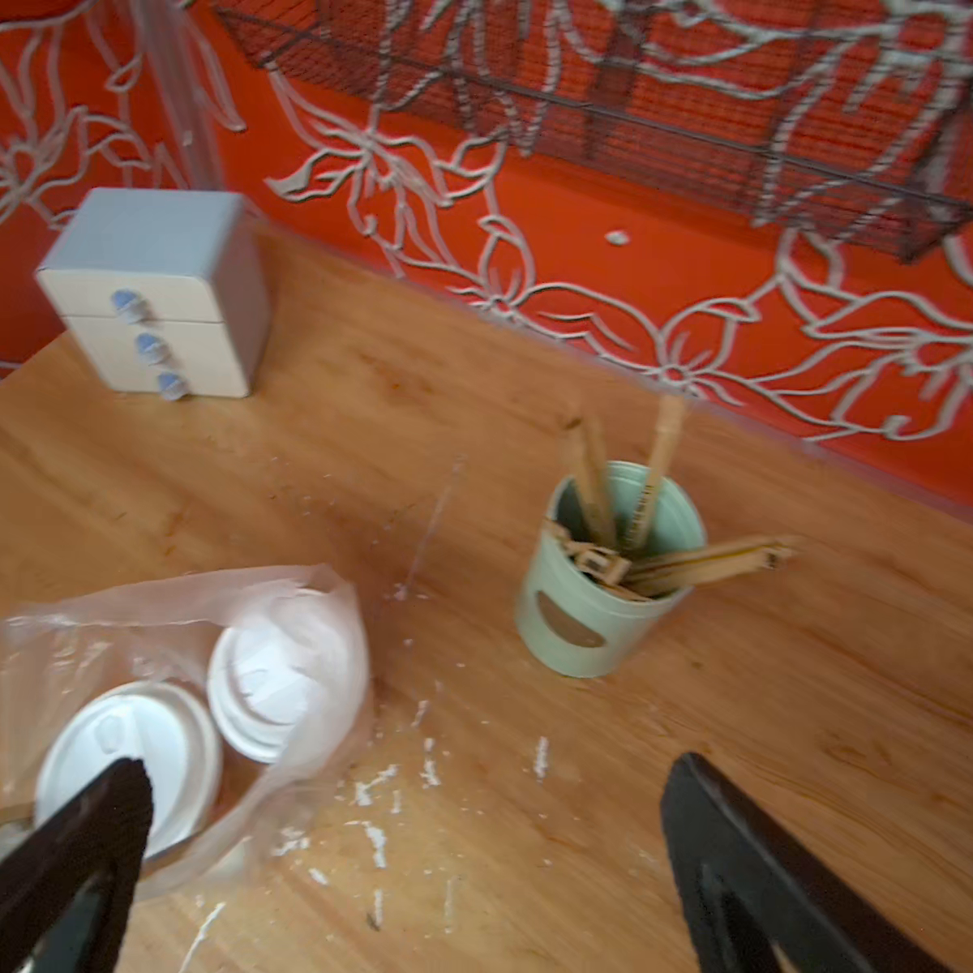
Question: The wooden stick at (644, 532): nearer than 20cm to the end effector's fingertips? Format: JSON
Answer: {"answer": false}

Question: So is the mint-green cylinder at (579, 626) left of the fingers, or right of them? Format: JSON
Answer: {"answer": "right"}

Question: If the hand keeps moving straight where it points, how far until the fingertips are level with the mint-green cylinder at (579, 626) (centimetres)? Format: JSON
Answer: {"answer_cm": 24.6}

